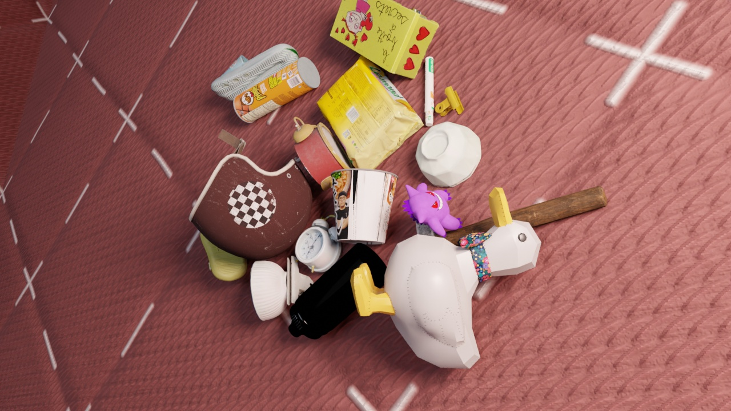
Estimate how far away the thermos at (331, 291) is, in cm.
93.8
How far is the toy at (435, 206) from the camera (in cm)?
82.7
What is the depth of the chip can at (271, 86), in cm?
124.5
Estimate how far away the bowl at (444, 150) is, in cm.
90.7
